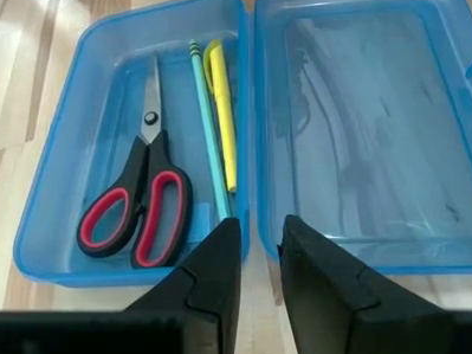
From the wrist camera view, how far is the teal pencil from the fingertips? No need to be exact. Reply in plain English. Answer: About 16 cm from the teal pencil.
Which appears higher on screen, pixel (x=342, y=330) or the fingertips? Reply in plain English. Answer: In the picture, the fingertips appear higher than pixel (x=342, y=330).
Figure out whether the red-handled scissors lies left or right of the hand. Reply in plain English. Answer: Going by the photo, left.
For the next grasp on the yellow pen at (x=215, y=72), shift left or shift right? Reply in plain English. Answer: Left, as far as I can tell.
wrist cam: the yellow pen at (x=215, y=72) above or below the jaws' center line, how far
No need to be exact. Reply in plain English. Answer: It's 2 cm up.
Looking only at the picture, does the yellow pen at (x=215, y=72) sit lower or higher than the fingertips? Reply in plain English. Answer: The yellow pen at (x=215, y=72) is higher in the picture.
